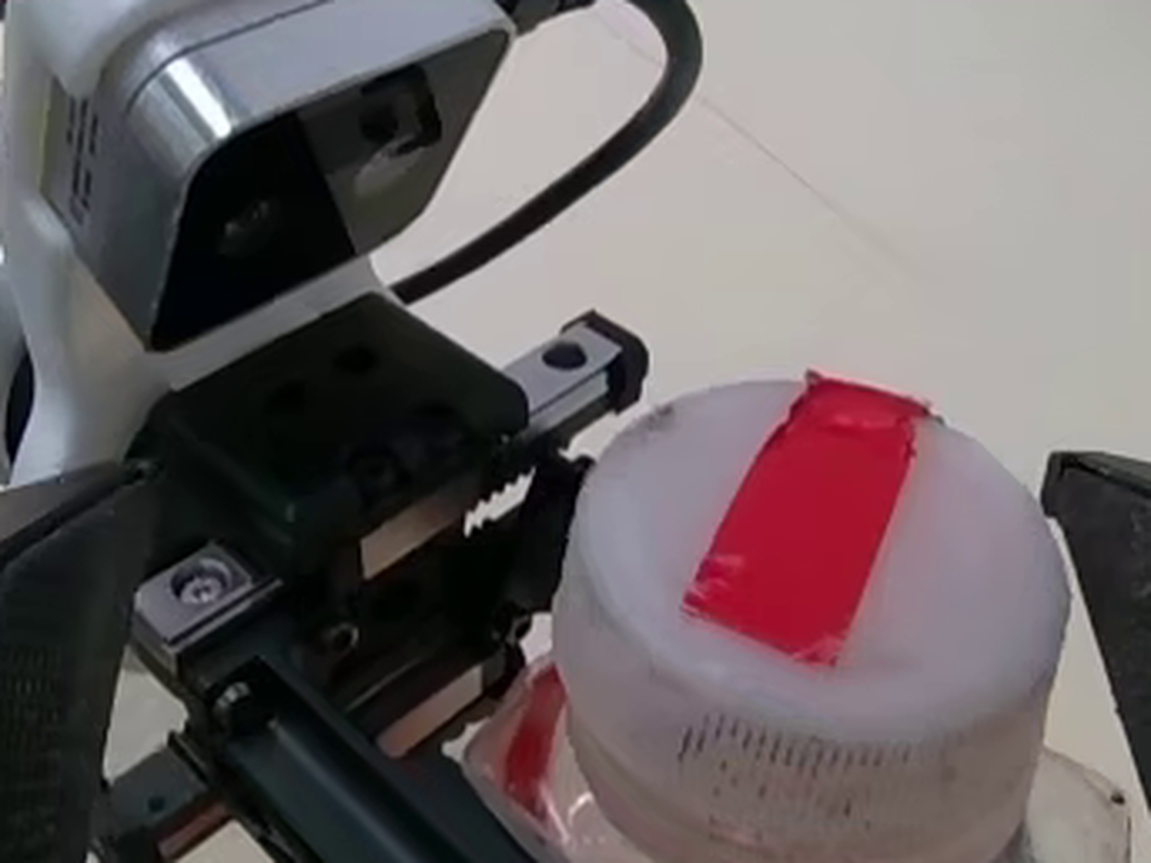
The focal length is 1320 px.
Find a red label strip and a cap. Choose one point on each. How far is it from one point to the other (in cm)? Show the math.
Red label strip: pixel (781, 577), depth ~ 9.7 cm
Cap: pixel (841, 781), depth ~ 9.3 cm
Gap across the image ~ 1.4 cm
Depth gap = 9.7 - 9.3 = 0.4 cm
Straight-line distance = sqrt(gap across the image**2 + depth gap**2) = sqrt(1.4**2 + 0.4**2) = 1.5 cm
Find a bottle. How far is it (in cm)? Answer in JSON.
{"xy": [774, 754], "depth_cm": 9.2}
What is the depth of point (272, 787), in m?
0.14
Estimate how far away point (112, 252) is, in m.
0.14
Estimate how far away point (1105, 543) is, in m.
0.09
